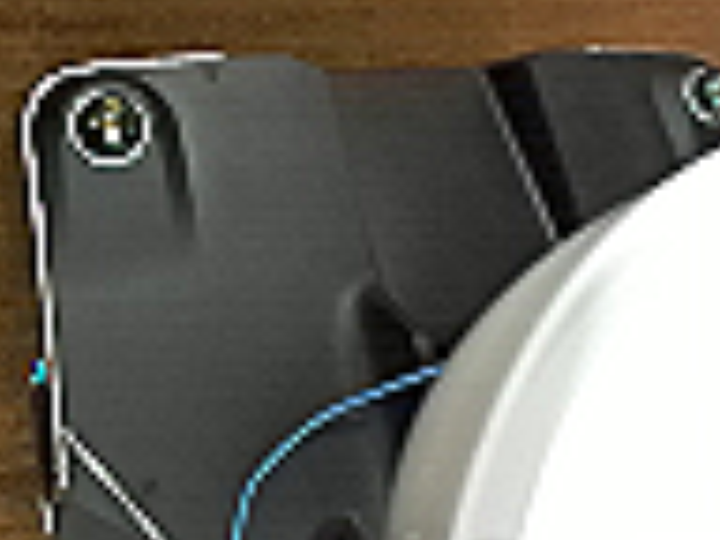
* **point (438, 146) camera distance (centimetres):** 60.7
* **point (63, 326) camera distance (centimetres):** 40.5
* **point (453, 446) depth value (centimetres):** 14.7
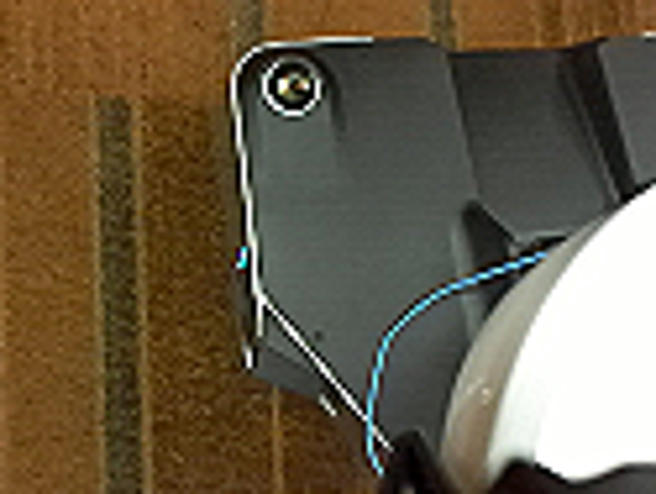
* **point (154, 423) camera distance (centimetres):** 68.6
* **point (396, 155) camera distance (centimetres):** 45.7
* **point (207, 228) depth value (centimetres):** 71.0
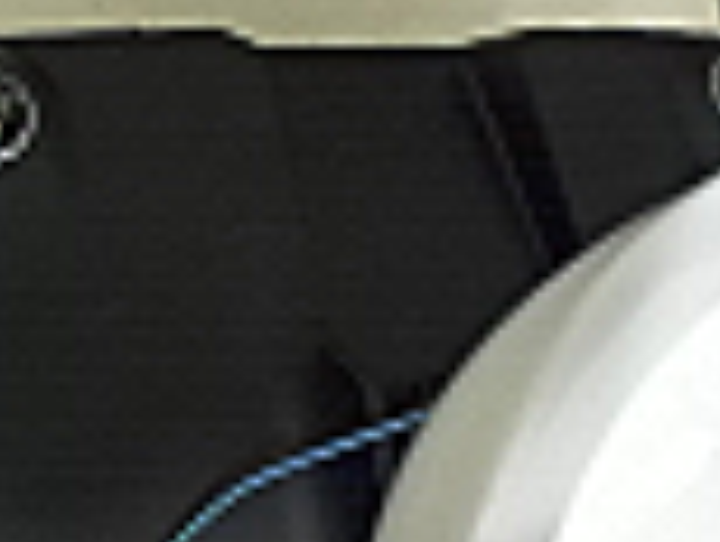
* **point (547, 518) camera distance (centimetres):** 17.7
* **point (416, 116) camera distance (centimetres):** 61.3
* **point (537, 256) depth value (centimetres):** 60.5
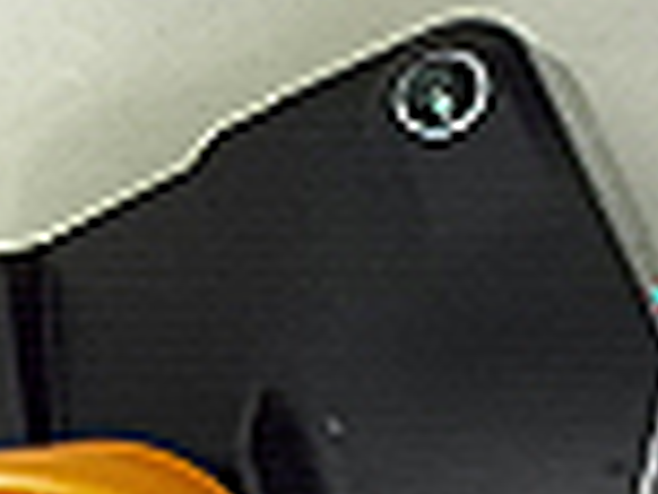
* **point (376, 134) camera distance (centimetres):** 50.9
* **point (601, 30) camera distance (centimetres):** 76.5
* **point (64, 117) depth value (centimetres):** 96.2
